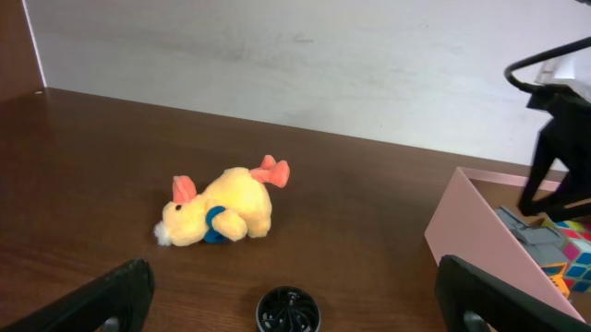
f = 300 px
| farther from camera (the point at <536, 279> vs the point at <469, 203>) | the point at <469, 203> |
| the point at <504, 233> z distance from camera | 249 mm |
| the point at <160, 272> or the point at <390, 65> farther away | the point at <390, 65> |
